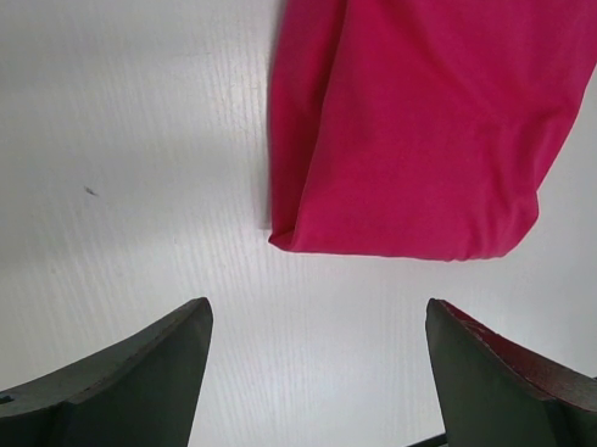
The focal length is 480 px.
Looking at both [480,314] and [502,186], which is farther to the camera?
[480,314]

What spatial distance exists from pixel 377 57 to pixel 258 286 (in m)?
0.16

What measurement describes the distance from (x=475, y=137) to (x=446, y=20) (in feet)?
0.23

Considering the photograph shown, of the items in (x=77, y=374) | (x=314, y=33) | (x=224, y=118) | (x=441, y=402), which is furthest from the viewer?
(x=224, y=118)

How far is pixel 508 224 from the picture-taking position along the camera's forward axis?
0.30 metres

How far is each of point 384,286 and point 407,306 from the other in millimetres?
29

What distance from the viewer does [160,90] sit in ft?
0.84

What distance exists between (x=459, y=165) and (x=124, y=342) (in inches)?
8.77

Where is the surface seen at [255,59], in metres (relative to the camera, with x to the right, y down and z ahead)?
(-0.023, -0.089, 0.267)

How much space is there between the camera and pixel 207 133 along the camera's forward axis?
0.892ft

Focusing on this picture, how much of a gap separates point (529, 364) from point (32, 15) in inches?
9.90

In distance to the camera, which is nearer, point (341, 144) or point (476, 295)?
point (341, 144)

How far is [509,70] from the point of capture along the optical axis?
0.26m

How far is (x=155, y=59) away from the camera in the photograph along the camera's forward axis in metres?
0.25

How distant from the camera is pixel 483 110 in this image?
27.1cm

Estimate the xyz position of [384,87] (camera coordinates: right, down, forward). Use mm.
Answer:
(44, -69, 247)

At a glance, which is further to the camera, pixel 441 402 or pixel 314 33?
pixel 314 33

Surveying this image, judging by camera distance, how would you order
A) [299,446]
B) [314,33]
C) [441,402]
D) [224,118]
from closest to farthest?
[441,402] → [314,33] → [224,118] → [299,446]

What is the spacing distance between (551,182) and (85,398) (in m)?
0.38

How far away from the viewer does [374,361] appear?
1.197 feet

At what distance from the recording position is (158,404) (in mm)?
104

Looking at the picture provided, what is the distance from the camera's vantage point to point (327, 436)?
375 millimetres

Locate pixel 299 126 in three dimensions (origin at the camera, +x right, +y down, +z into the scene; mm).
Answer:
(1, -54, 269)
